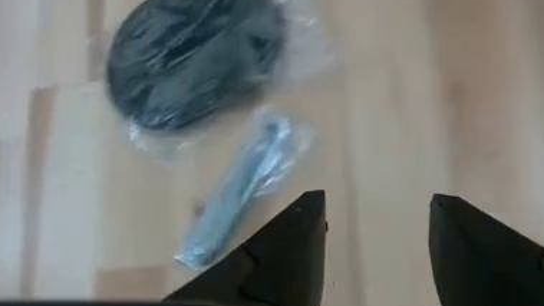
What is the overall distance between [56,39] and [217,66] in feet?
0.346

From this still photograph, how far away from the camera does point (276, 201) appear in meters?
0.229

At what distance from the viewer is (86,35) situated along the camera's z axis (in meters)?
0.276

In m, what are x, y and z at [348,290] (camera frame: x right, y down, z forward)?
(0.035, 0.062, 0.212)

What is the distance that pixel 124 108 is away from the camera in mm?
254

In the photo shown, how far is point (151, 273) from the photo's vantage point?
241 mm

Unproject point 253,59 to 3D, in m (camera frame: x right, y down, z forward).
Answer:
(-0.009, -0.048, 0.239)

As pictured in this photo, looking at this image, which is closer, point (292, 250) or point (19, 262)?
point (292, 250)

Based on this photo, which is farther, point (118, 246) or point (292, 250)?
point (118, 246)

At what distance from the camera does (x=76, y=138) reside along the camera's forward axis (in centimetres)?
26.6

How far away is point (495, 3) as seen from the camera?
0.697 ft

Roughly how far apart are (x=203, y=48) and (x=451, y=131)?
130 millimetres

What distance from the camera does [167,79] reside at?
24.5 centimetres

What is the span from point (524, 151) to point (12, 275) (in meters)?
0.262

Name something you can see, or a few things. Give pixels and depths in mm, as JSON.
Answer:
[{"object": "silver tube", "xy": [240, 187], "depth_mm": 234}]

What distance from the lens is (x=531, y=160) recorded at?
0.197m

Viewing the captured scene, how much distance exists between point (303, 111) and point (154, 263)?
4.11 inches

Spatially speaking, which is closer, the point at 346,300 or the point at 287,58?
the point at 346,300
